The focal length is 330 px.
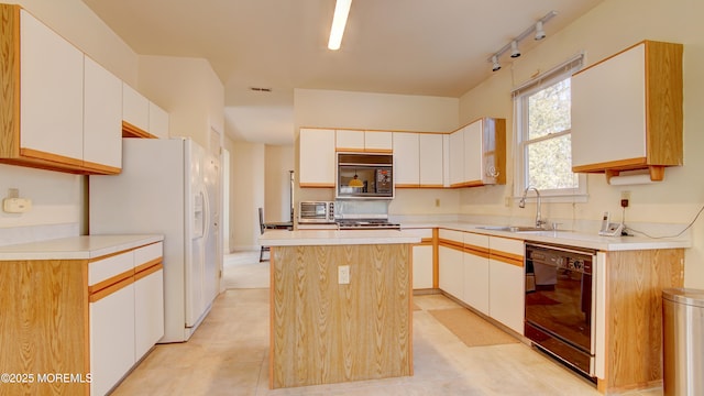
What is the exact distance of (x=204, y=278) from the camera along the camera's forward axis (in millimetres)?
3178

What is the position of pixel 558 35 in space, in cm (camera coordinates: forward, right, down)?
(308, 194, -153)

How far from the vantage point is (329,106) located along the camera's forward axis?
15.2 ft

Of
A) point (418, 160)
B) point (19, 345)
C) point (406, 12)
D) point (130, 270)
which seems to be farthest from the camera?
point (418, 160)

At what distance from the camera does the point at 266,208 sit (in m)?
8.55

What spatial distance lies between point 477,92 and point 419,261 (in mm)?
2406

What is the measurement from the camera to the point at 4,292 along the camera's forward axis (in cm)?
167

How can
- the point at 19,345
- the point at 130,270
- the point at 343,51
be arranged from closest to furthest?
the point at 19,345, the point at 130,270, the point at 343,51

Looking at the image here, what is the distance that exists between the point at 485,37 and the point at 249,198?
660cm

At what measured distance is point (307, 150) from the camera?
419 cm

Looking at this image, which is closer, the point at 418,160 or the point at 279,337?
the point at 279,337

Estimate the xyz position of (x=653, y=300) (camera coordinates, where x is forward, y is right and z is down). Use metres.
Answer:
(2.07, 1.91, 0.65)

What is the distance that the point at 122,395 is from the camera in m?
2.01

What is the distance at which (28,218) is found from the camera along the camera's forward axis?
6.77 feet

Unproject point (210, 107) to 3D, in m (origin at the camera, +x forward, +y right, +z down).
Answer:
(3.84, -1.66, -1.06)

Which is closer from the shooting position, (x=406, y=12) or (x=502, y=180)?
(x=406, y=12)

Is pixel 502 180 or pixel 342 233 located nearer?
pixel 342 233

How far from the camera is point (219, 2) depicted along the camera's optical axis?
2.64m

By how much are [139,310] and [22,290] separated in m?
0.72

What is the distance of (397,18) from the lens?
9.37 feet

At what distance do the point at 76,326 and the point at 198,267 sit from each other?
1.28m

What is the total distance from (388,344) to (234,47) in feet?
10.4

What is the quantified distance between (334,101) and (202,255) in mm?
2709
